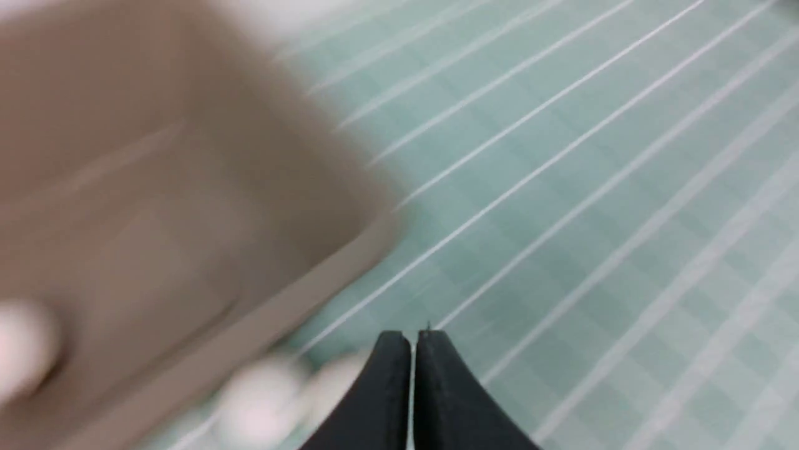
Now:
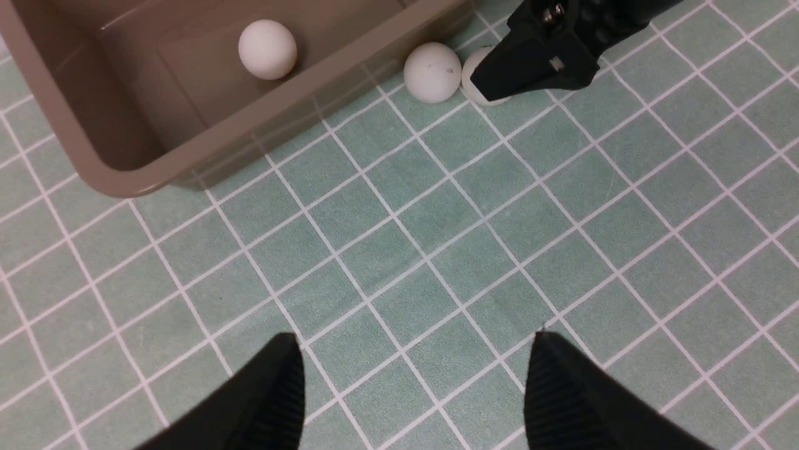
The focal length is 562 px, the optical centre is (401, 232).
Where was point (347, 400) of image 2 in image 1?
out of view
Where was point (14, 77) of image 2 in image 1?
out of view
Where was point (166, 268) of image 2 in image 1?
out of view
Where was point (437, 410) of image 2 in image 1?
out of view
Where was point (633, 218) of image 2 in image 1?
out of view
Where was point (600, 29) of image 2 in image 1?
moved
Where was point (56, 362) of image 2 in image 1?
out of view
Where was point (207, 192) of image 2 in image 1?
out of view
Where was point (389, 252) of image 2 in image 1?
out of view
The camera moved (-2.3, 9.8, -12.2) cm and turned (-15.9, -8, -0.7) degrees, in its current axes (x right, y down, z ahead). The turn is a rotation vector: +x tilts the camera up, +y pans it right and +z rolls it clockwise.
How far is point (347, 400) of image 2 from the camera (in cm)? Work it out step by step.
In image 1: out of view, so can't triangulate
Depth by eye ≈ 35.2 cm
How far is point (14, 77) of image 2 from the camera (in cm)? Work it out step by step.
In image 1: out of view, so can't triangulate
Depth by eye ≈ 43.7 cm
